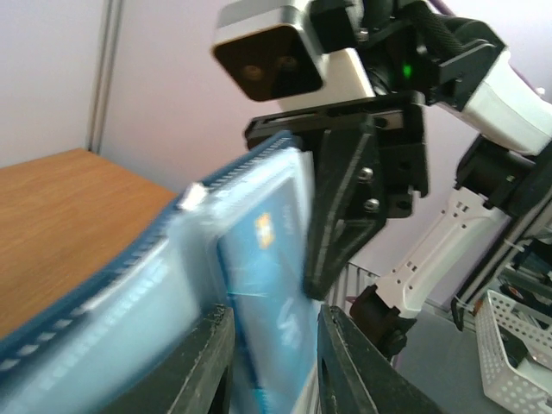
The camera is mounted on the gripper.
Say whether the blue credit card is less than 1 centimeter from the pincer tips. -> no
